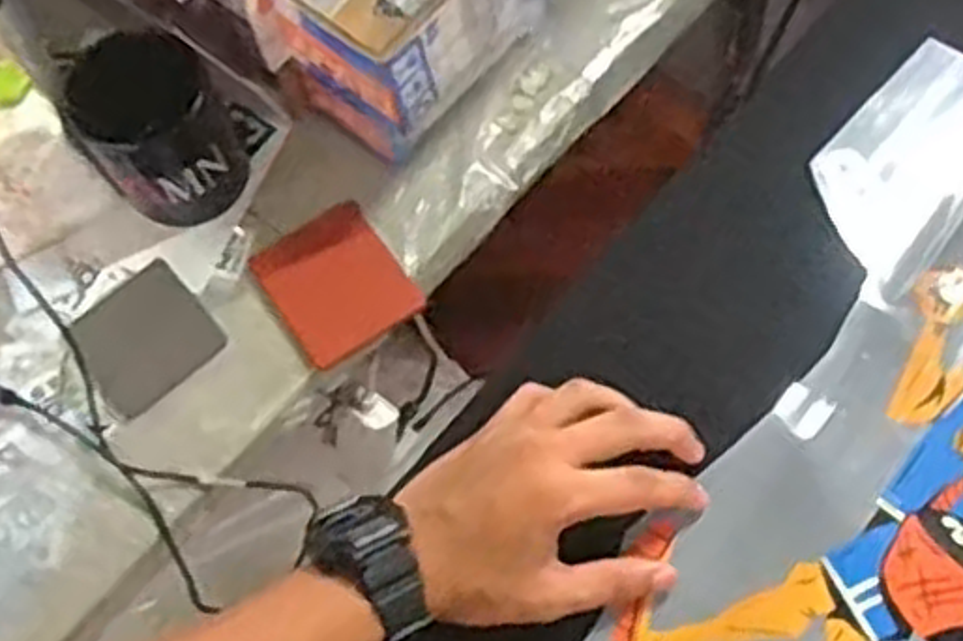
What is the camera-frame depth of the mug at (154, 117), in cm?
70.3
